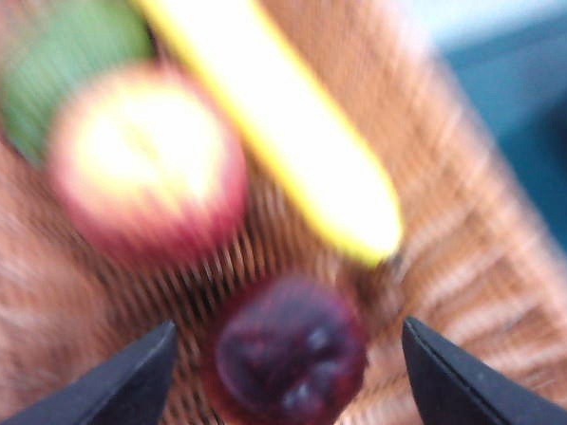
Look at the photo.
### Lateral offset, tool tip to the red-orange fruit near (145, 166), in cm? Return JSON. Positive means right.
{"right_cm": -5.1}

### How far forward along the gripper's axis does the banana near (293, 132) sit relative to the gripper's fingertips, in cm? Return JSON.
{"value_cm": 8.5}

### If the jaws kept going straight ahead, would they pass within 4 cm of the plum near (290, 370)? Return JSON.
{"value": true}

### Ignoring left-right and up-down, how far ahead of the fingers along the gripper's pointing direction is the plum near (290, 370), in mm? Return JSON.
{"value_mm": 7}

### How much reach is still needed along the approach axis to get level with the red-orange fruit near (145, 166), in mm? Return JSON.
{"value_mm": 43}

